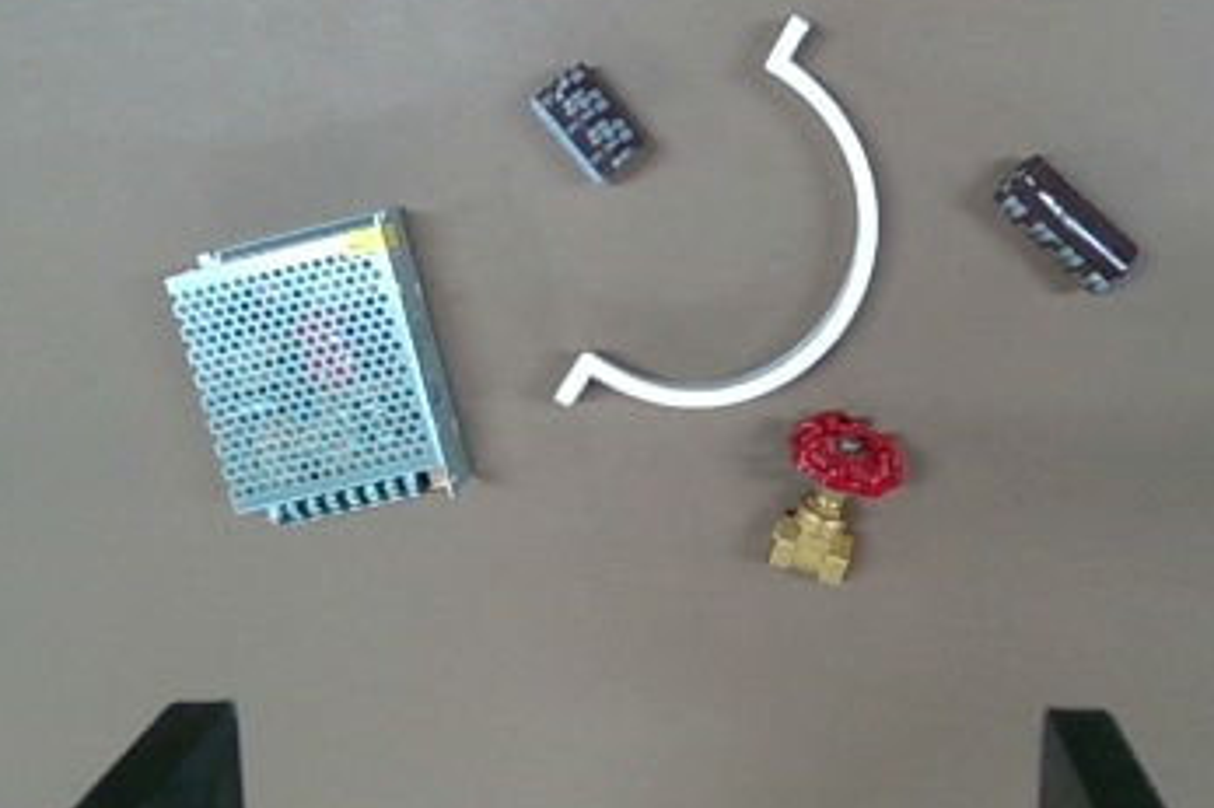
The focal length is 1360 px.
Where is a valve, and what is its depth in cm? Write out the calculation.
Location: (841, 449)
Edges: (826, 582), (855, 417)
Size in the image = √((855 − 826)² + (582 − 417)²) = 168 px
Real size ≈ 7.7 cm
Distance = focal length × real size / size in the image = 1360 × 7.7 / 168 = 62.3 cm
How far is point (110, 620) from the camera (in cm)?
65.2
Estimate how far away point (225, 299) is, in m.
0.59
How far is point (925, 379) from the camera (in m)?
0.62
